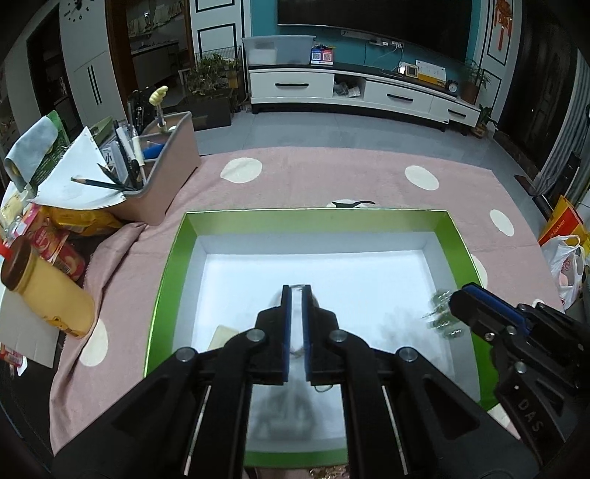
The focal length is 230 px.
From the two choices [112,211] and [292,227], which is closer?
[292,227]

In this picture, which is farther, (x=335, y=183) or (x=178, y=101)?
(x=178, y=101)

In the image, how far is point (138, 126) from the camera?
27.3 centimetres

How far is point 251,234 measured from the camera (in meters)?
0.225

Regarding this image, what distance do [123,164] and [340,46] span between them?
1868mm

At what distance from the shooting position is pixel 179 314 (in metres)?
0.172

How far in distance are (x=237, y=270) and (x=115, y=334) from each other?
0.175 meters

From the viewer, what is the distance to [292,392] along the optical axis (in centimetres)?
16.4

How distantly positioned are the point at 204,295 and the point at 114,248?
15.1 cm

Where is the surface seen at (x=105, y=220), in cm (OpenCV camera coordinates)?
(-27.5, -1.9, 24.3)

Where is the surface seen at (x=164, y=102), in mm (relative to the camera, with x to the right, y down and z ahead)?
(-1574, -1589, 2065)

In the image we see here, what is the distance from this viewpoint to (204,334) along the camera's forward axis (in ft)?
0.638

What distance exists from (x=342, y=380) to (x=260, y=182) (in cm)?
30.9

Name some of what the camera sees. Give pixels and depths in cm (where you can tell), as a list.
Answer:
- pen organizer (162, 162): 26.6 cm
- green box (173, 258): 17.3 cm
- yellow bottle (48, 291)

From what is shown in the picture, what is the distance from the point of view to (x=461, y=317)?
0.103m

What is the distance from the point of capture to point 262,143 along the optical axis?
1.280 meters

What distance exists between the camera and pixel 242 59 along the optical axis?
1.322 m

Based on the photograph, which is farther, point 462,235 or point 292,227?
point 462,235
